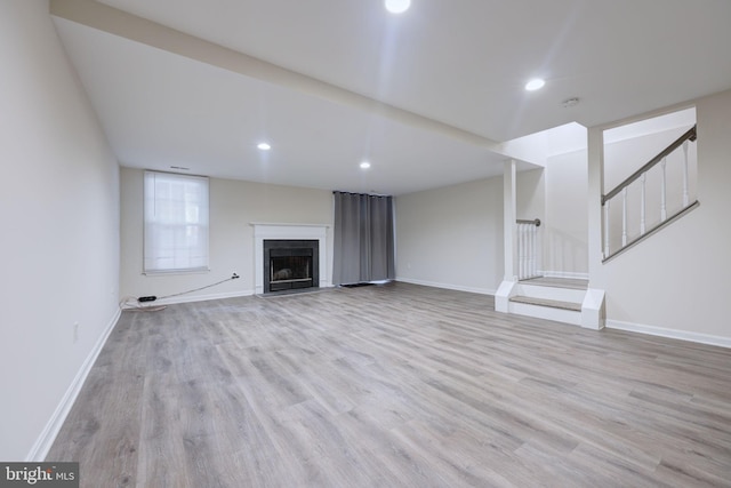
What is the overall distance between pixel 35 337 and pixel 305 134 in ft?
9.37

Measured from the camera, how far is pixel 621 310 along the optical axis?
11.6ft

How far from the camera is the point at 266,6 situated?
70.4 inches

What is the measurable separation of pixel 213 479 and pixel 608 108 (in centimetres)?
457

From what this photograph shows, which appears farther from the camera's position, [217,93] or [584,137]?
[584,137]

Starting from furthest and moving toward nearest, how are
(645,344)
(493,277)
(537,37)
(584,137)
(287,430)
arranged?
(493,277) > (584,137) > (645,344) > (537,37) > (287,430)

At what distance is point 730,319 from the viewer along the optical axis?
9.37 ft

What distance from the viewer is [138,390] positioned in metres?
2.16

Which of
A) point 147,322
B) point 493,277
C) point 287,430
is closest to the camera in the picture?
point 287,430

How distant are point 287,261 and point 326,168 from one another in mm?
2539

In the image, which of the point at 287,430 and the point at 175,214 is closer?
the point at 287,430

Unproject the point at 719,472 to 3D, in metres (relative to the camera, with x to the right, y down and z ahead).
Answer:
(1.63, 1.05, 1.36)

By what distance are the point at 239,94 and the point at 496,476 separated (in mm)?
3146

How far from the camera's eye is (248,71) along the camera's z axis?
2.30 meters

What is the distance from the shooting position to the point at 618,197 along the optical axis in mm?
4441

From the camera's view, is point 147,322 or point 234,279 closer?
point 147,322

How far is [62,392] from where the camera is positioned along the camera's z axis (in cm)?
184

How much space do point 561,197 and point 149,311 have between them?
7054 mm

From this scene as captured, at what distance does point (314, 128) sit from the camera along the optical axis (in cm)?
334

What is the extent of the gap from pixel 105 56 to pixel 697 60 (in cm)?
448

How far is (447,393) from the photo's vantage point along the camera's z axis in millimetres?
2082

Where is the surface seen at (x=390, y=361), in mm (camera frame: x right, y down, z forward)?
(220, 1053, 2645)

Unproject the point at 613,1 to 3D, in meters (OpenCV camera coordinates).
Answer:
(1.48, -1.45, 1.76)
